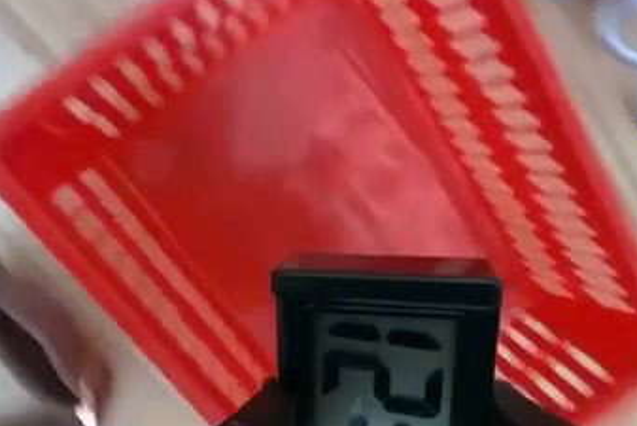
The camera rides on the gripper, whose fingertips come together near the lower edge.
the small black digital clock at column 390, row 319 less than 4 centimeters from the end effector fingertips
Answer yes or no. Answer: yes
